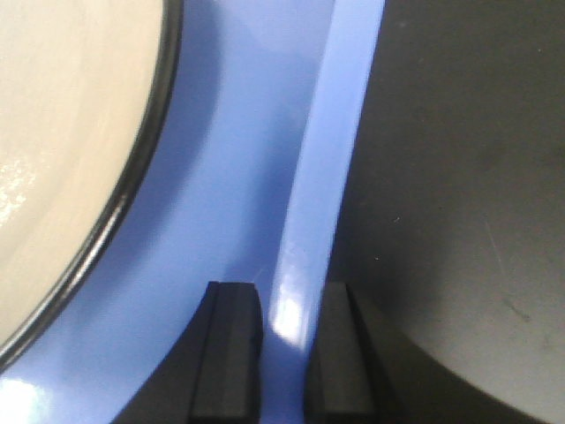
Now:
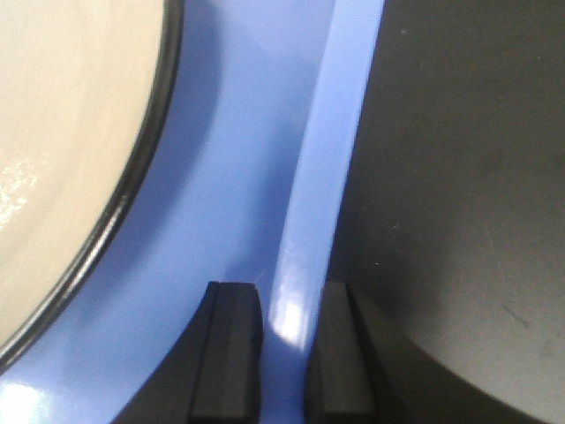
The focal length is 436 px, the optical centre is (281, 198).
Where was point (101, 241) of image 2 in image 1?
[100, 241]
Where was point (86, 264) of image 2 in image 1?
[85, 264]
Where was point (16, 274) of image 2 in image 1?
[15, 274]
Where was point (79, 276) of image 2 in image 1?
[79, 275]
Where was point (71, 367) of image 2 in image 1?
[71, 365]
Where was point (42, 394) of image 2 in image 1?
[42, 392]
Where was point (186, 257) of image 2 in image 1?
[186, 256]
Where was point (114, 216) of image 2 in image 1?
[113, 216]
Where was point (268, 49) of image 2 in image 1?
[268, 46]
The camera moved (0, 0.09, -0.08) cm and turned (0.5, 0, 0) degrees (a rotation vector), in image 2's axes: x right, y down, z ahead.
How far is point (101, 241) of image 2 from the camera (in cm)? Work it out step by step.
Same point in image 1: (100, 241)
Lens distortion: small
Corrected for the turn = (100, 241) rotated by (-0.5, 0, 0) degrees = (100, 245)
Shift in y = 245 - 241 = 4 px, too small to triangulate
Depth by eye ≈ 10.9 cm
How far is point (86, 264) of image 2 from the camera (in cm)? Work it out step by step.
Same point in image 1: (85, 264)
Lens distortion: small
Corrected for the turn = (85, 264) rotated by (-0.5, 0, 0) degrees = (85, 268)
Shift in y = 268 - 264 = 4 px, too small to triangulate
Depth by eye ≈ 10.8 cm
